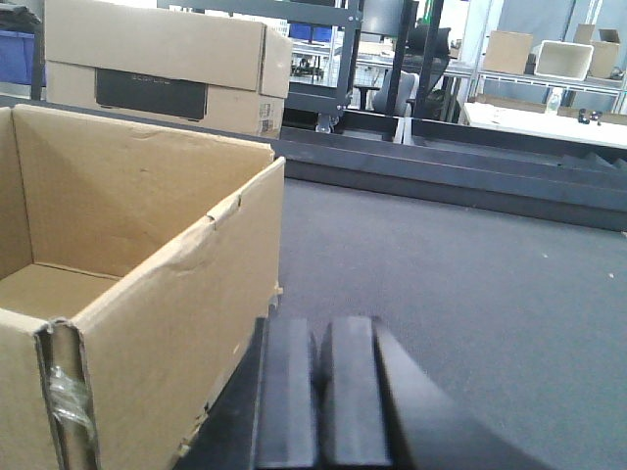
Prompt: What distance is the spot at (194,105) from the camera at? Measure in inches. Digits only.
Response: 42

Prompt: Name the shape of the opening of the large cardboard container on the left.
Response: Rectangular

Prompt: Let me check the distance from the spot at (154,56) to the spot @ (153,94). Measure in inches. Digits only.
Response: 3

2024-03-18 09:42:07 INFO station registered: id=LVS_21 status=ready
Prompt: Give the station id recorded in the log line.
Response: LVS_21

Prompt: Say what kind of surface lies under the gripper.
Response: It is a flat, dark grey surface.

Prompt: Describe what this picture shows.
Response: A gripper's dark fingers reach over a dark grey surface beside an open, empty cardboard box, with more boxes and shelving in the background.

